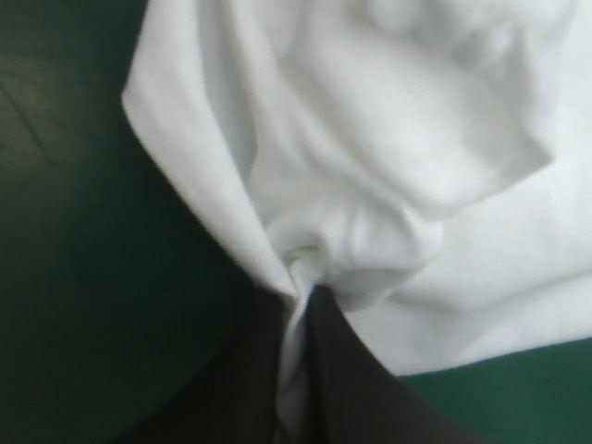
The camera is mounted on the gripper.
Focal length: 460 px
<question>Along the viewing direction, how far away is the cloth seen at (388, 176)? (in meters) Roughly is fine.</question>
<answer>I'd say 0.10 m.</answer>
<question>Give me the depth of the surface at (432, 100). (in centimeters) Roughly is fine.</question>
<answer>10 cm.</answer>
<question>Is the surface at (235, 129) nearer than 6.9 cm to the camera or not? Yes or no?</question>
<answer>No.</answer>
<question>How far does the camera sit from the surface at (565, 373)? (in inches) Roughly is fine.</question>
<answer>The camera is 5 in from the surface at (565, 373).</answer>
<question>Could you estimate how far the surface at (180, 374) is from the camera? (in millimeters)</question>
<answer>120 mm or so.</answer>
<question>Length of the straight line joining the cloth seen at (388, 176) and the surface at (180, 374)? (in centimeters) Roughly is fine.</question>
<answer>About 7 cm apart.</answer>
